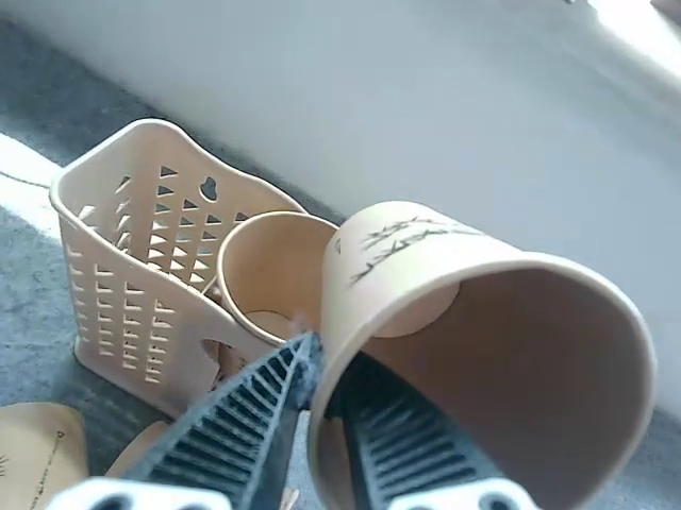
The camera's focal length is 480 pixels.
Input: What is the depth value of the point at <387, 447>, in m? Just the number.
Output: 0.089
Input: So which is further, the point at <615, 265> or the point at <507, 73>?
Output: point at <615, 265>
Input: Depth reading at the point at <247, 482>, in m? Just the number.
Output: 0.081
Input: Find the difference in distance from the camera, the point at <516, 89> versus the point at <187, 446>. Report lengths in m. Just the number.
Output: 0.253
